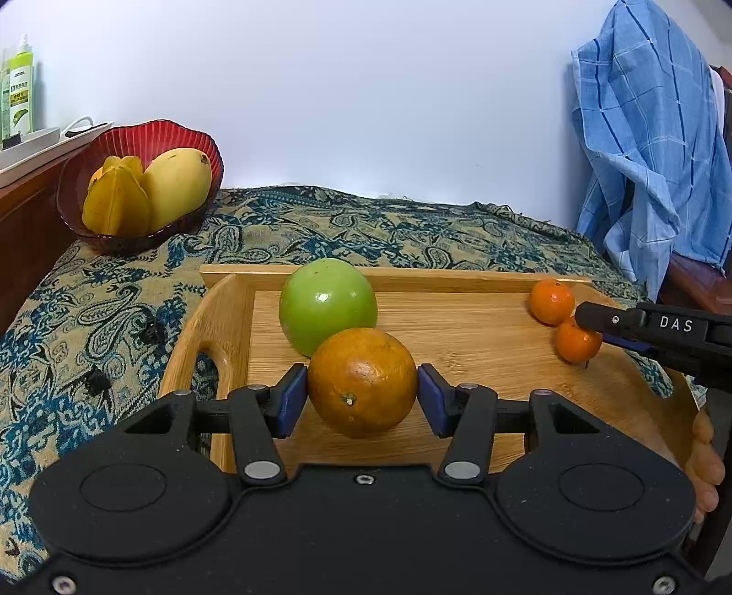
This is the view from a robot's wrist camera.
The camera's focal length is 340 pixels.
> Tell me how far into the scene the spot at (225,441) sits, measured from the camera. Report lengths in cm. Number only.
14.3
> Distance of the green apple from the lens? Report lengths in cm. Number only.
18.2
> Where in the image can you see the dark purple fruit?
no dark purple fruit in view
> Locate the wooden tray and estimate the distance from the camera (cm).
(481,339), 24.4 centimeters
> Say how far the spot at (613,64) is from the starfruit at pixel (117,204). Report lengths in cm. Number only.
89.1
